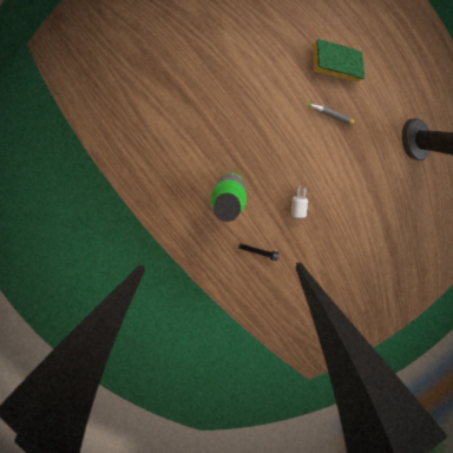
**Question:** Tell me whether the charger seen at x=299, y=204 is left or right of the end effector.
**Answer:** Right

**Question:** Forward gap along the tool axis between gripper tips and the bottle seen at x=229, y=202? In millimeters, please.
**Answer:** Approximately 114 mm

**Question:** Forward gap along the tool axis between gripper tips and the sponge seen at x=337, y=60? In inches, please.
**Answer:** Approximately 8.5 in

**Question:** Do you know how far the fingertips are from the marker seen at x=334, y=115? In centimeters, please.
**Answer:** Approximately 31.9 cm

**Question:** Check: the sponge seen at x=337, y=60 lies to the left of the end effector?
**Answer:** No

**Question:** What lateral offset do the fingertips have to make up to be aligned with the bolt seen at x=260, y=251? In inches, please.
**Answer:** Right by 2.4 in

